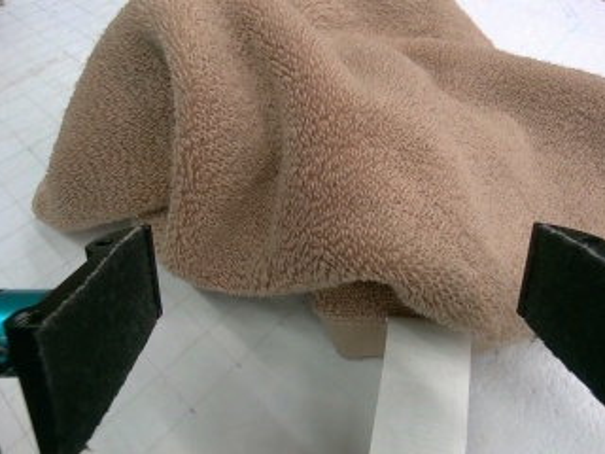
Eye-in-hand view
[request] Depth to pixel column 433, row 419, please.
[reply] 128mm
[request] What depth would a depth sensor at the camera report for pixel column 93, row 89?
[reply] 154mm
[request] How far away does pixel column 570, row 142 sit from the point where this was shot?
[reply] 180mm
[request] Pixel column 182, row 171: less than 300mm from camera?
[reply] yes
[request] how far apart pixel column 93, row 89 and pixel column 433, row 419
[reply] 166mm
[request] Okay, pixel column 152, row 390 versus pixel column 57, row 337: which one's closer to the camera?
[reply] pixel column 57, row 337
